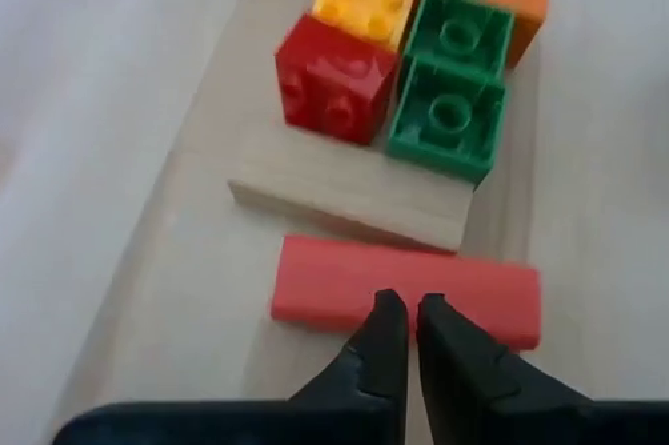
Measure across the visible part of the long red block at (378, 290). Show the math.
Actual size ≈ 7.5 cm
Edges: (276, 278), (540, 310)
Apparent size = sqrt((540 - 276)^2 + (310 - 278)^2) = 266 px
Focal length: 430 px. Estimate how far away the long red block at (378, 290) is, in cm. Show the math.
Depth = focal length * actual size / apparent size = 430 * 7.5 / 266 = 12.1 cm
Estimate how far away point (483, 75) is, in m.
0.138
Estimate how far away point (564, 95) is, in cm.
16.8
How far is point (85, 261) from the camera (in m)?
0.128
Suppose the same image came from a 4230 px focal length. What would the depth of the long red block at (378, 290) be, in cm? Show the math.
Depth = focal length * actual size / apparent size = 4230 * 7.5 / 266 = 119.3 cm
